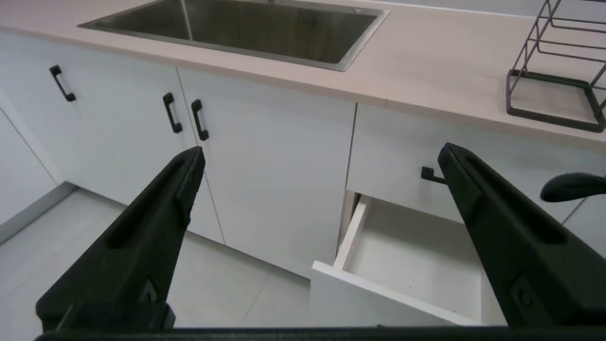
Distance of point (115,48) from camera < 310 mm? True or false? false
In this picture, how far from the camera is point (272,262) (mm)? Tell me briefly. From the lens, point (272,262) is about 944 mm away.
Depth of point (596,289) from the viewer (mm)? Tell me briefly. The estimated depth of point (596,289) from the camera is 67 mm.
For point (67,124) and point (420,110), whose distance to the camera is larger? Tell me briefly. Between point (67,124) and point (420,110), the greater distance from the camera belongs to point (67,124).
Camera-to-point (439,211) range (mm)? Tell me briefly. The distance from the camera to point (439,211) is 584 mm.
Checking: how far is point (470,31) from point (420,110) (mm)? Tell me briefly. The Euclidean distance from point (470,31) to point (420,110) measures 404 mm.
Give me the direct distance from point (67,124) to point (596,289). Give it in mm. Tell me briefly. Point (67,124) and point (596,289) are 1151 mm apart.
